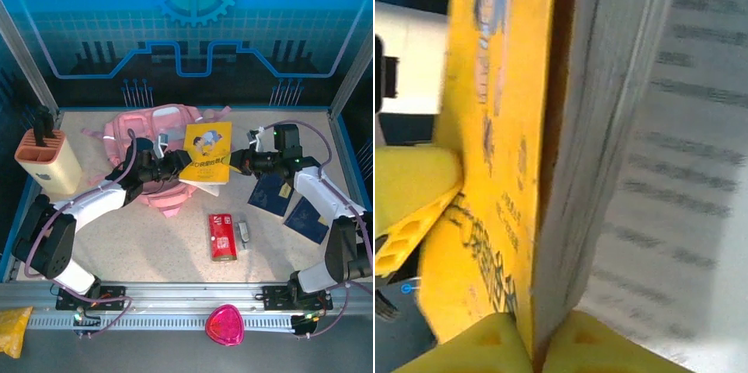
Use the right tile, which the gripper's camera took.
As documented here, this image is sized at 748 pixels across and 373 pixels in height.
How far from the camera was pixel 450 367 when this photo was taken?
7.1cm

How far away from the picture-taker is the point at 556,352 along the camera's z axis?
0.076 m

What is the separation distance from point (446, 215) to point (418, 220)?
0.014 meters

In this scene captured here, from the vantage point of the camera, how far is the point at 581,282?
8.8 centimetres

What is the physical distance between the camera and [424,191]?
0.163 meters

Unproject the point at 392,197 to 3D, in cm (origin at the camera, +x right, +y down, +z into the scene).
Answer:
(-6.0, 0.4, 16.1)

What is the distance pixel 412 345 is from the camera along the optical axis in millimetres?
848

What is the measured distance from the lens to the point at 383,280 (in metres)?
0.195

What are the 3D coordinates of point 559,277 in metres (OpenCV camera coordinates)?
(0.000, 0.016, 0.084)

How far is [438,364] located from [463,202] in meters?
0.096

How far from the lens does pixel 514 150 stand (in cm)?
9.4

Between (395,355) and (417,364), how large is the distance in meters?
0.861

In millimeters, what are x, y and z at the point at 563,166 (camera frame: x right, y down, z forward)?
(0, -3, 79)

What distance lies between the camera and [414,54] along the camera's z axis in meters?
0.538

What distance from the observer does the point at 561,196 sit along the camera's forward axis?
0.081 meters
